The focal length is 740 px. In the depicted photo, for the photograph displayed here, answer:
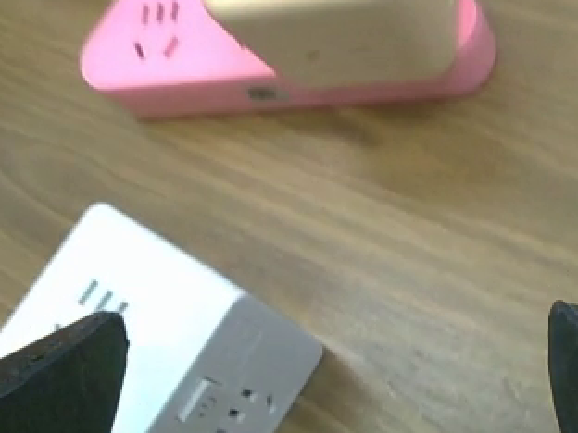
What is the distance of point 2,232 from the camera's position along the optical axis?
0.309 metres

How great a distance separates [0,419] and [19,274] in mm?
202

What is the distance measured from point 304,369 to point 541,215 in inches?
3.34

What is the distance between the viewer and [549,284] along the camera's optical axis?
0.207 meters

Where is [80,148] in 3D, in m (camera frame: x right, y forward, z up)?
(-0.085, 0.310, 0.028)

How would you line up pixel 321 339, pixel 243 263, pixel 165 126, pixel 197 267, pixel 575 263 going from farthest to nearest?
1. pixel 165 126
2. pixel 243 263
3. pixel 321 339
4. pixel 575 263
5. pixel 197 267

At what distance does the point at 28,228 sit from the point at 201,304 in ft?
0.499

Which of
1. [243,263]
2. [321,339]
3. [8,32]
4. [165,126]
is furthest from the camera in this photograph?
[8,32]

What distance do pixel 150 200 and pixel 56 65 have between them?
9.9 cm

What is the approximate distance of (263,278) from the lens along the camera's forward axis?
0.248 meters

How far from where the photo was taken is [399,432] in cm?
20.7

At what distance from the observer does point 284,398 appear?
213 millimetres

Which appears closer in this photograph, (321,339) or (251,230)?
(321,339)

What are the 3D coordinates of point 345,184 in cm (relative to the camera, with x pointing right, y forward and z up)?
(2.0, 25.0, 1.1)

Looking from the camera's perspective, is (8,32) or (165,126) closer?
(165,126)

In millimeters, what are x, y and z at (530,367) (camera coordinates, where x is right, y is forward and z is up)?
(68, 199, -42)

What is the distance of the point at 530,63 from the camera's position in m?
0.239

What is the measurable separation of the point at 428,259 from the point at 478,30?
72mm

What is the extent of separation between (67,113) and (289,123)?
10.8 cm

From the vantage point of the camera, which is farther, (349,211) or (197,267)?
(349,211)

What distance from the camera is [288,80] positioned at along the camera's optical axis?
0.830 feet

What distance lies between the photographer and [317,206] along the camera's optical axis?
0.251 meters

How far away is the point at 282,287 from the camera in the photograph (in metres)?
0.243
